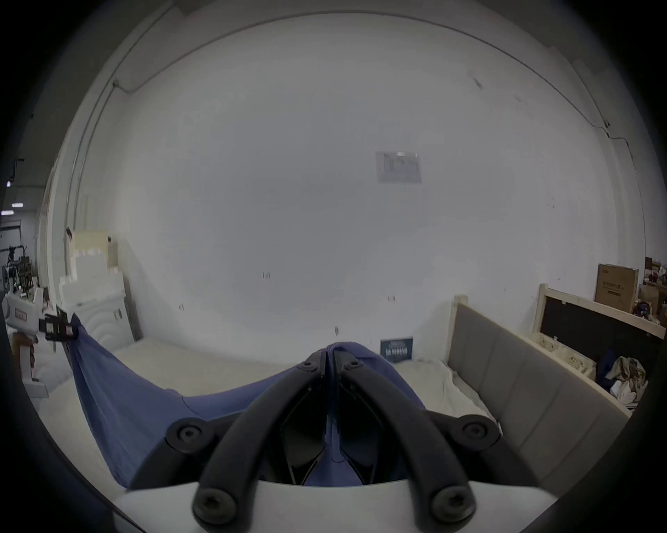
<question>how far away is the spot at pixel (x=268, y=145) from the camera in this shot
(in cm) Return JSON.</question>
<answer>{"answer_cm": 86.7}</answer>
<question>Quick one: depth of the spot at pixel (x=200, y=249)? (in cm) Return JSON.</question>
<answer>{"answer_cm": 95.2}</answer>
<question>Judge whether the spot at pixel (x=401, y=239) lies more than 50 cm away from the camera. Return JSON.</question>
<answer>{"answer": true}</answer>
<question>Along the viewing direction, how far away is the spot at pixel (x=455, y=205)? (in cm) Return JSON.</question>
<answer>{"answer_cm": 85.4}</answer>
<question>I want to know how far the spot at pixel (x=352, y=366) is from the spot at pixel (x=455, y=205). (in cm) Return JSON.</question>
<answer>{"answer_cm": 104.7}</answer>
